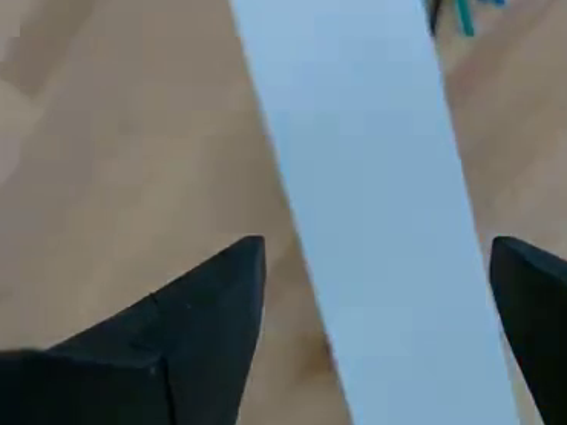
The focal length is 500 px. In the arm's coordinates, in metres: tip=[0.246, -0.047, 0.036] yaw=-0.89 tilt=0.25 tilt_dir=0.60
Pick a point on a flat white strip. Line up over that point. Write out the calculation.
Flat white strip: at (359, 166)
Where the gripper would land: (350, 220)
Gap right in the image ≈ 0.003 m
Gap up in the image ≈ 0.016 m
Image right, in the arm's axes = (cos(yaw), sin(yaw)) = (cos(-0.89), sin(-0.89)) = (0.629, -0.777)
Image up, in the arm's axes = (-sin(yaw), cos(yaw)) = (0.777, 0.629)
Move = gap right × image right + gap up × image up = 0.003 × (0.629, -0.777) + 0.016 × (0.777, 0.629) = (0.014, 0.008) m
Goal = tip + move = (0.246, -0.047) + (0.014, 0.008) = (0.260, -0.039) m
Distance to move = √(0.014² + 0.008²) = 0.016 m
Already lined up (within 0.02 m)? 0.016 < 0.02, so yes
